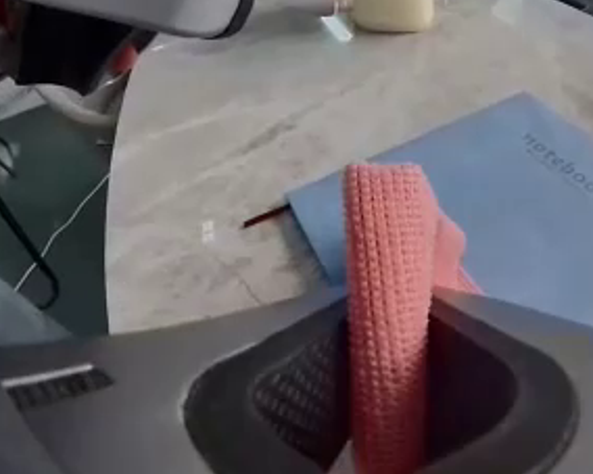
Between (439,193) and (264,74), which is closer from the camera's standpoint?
(439,193)

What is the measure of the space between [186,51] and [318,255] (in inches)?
12.67

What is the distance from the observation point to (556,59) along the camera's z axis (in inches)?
8.84

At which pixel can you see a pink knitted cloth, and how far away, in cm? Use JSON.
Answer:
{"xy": [385, 285], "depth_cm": 7.7}

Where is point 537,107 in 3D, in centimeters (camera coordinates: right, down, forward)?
(18.9, -9.3, 18.5)

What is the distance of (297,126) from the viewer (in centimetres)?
23.1

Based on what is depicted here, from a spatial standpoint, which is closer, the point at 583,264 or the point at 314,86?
the point at 583,264

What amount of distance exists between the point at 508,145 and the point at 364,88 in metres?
0.133

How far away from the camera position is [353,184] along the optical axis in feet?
0.272

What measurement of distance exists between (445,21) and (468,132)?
242 mm

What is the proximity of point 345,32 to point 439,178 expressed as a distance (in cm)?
25.4

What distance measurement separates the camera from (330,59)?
281 millimetres

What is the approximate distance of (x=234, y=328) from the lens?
85mm

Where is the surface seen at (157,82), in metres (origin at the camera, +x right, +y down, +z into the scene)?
(-0.154, -0.149, 0.308)

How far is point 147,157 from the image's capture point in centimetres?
24.0

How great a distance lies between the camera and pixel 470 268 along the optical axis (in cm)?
14.3

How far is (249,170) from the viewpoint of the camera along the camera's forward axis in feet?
0.705

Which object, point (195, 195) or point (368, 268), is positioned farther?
point (195, 195)
